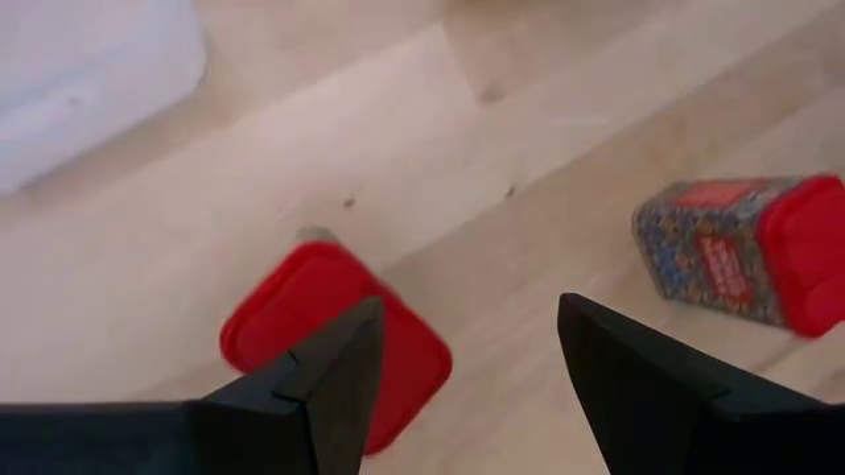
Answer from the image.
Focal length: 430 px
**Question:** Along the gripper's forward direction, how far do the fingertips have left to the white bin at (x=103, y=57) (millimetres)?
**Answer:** 92 mm.

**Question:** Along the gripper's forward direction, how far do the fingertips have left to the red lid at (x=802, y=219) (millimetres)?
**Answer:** 74 mm.

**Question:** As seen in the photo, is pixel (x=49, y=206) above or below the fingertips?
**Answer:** Above.

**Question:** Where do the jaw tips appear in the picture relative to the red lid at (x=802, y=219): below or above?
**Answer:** Below.

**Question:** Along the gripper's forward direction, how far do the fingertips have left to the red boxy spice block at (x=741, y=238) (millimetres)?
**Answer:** 81 mm.

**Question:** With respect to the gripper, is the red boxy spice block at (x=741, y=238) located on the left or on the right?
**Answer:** Right.

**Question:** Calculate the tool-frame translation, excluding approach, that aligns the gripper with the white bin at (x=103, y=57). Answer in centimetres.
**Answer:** 14.3 cm to the left / 6.7 cm up.

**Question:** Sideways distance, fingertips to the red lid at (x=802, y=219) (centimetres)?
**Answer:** 14.7 cm to the right.

